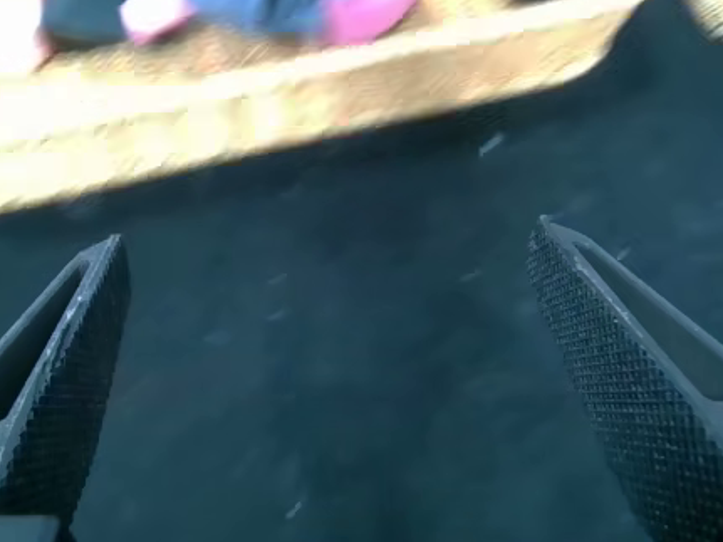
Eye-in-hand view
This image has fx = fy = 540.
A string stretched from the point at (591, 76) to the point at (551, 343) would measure 16.4 centimeters.
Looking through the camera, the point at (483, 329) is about 28.9 centimeters away.
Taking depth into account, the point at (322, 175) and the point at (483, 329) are 12.1 centimeters apart.
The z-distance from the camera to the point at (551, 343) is 29.0 centimeters.
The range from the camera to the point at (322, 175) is 30.9 centimeters.
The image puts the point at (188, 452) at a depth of 25.3 centimeters.
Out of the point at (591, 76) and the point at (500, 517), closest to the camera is the point at (500, 517).
